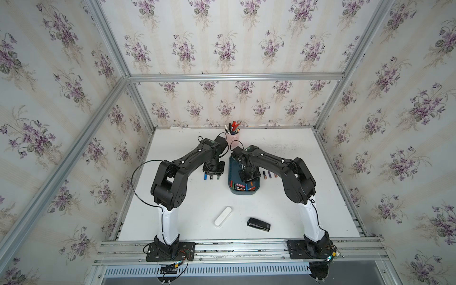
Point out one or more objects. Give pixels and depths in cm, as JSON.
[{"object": "pens in cup", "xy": [233, 128], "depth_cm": 108.6}, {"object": "white rectangular case", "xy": [219, 221], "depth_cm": 79.6}, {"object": "black stapler", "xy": [252, 222], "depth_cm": 79.1}]
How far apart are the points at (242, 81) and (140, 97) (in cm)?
62.6
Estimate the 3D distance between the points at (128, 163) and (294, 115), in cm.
110.0
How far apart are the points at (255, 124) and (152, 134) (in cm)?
74.5
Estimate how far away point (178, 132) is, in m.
1.213
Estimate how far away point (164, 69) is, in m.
0.952
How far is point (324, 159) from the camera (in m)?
1.078
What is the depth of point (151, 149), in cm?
112.0
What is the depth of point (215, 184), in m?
0.972
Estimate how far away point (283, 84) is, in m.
1.040
